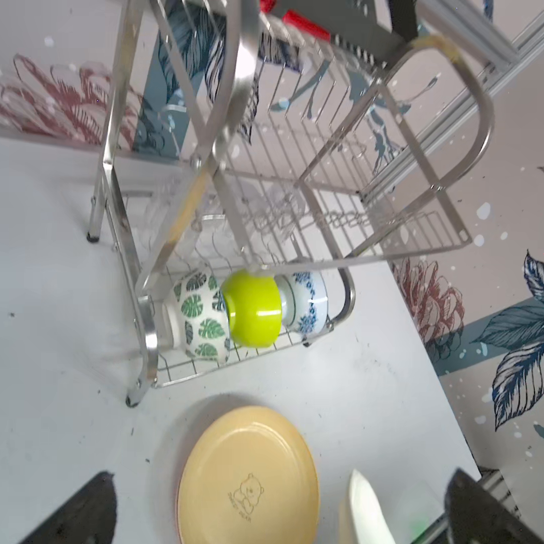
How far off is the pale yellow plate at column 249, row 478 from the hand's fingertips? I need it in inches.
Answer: approximately 15.7 inches
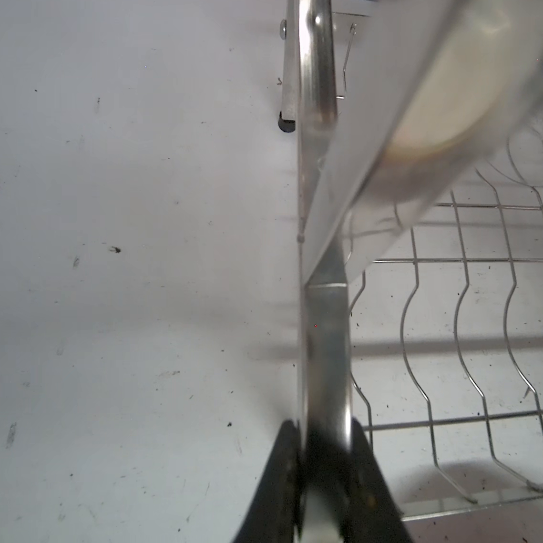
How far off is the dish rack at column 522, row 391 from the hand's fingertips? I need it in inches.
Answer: approximately 8.1 inches
